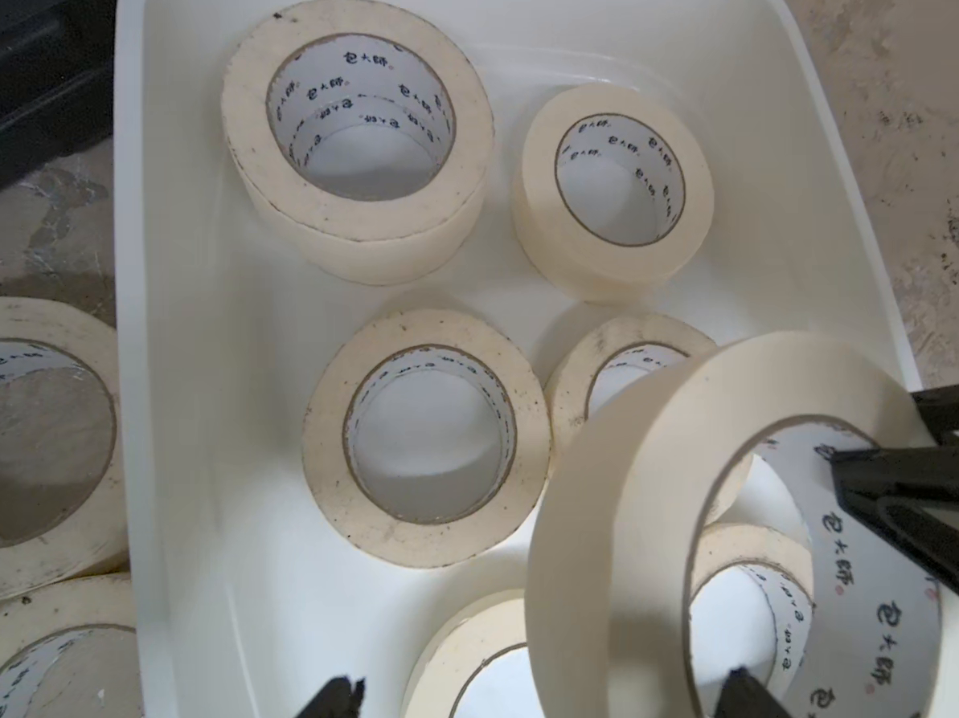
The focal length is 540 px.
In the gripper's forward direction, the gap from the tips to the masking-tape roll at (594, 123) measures 0.294 m.
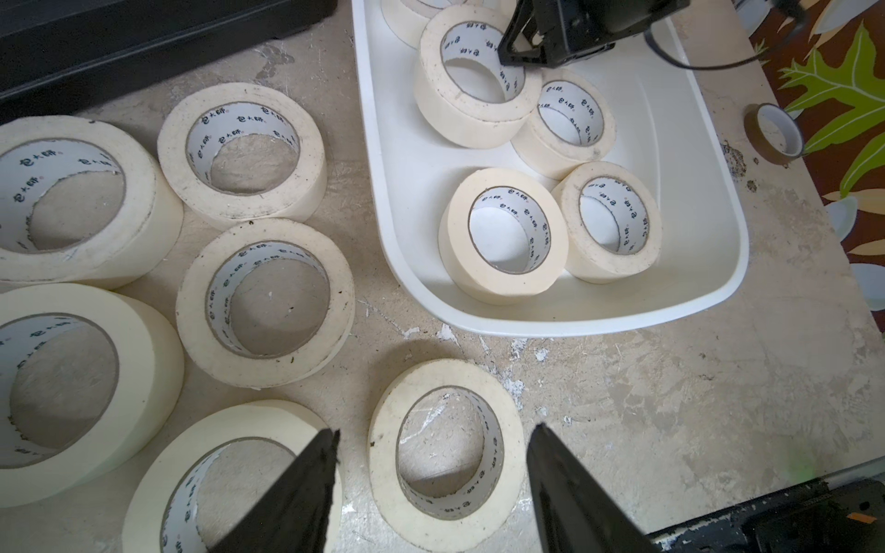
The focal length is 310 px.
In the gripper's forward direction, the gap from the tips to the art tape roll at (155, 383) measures 0.081 m.
